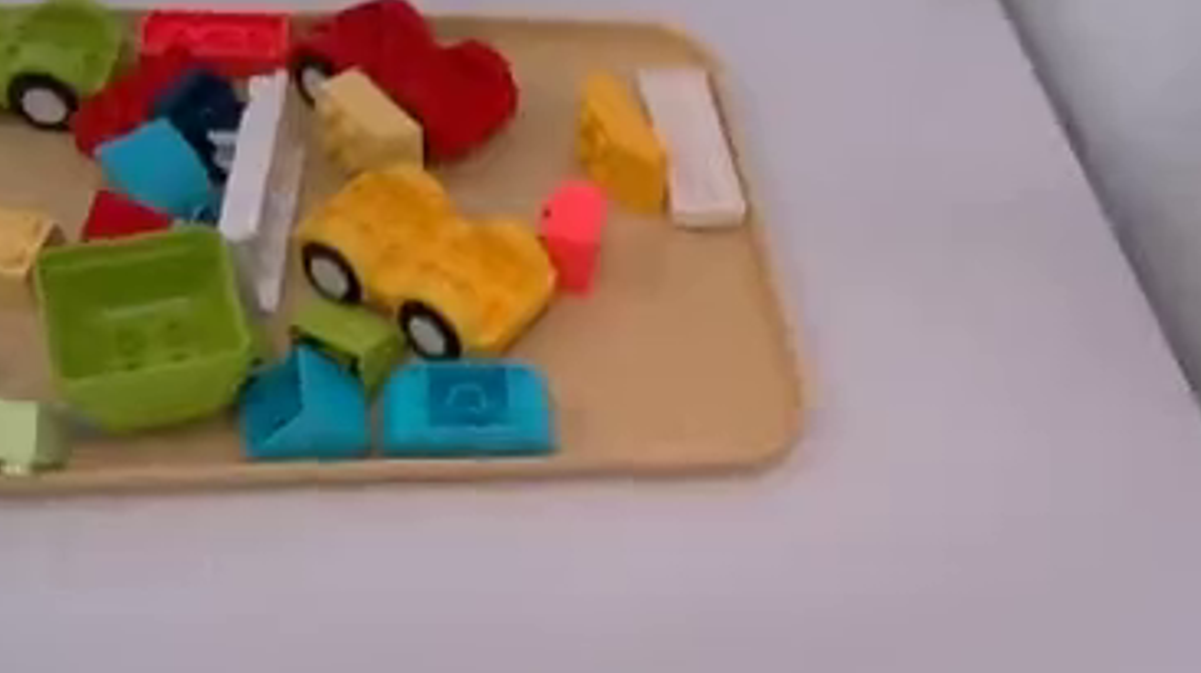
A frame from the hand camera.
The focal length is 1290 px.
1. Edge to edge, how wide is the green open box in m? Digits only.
0.073
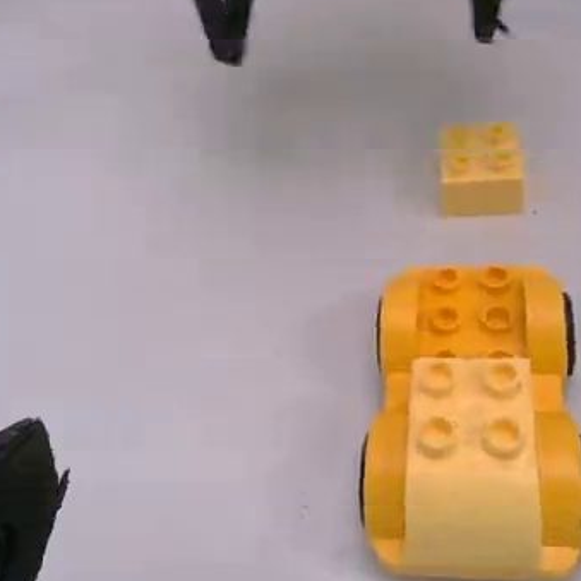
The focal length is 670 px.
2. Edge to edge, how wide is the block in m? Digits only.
0.033
